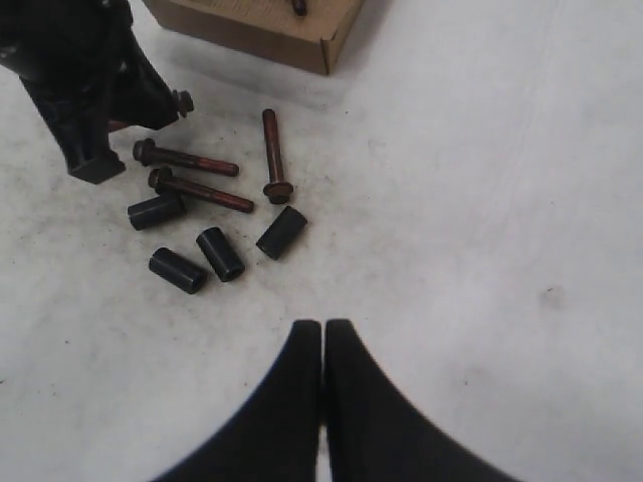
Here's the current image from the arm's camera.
Q1. Estimate depth: the spot at <160, 166>. In mm, please.
A1. 360 mm

Q2. At what distance from the camera does the spot at <177, 166> appear in mm?
A2. 356 mm

Q3. Find the distance between the spot at <19, 248> and the camera. In mm, please.
A3. 349 mm

Q4. Measure how far the spot at <160, 166> and the spot at <413, 165> are from each other. In mm, please.
A4. 183 mm

Q5. Tell me the distance from the viewpoint to the spot at <130, 16>. In mm, please.
A5. 262 mm

